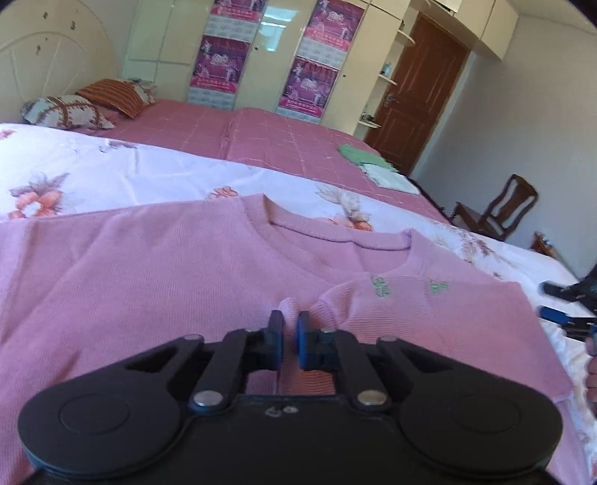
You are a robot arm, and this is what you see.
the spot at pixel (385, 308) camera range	17.2cm.
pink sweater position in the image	(156, 269)
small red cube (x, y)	Not visible.
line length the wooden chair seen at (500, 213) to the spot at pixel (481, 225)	26.0cm.
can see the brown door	Yes.
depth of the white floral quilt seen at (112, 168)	20.3cm.
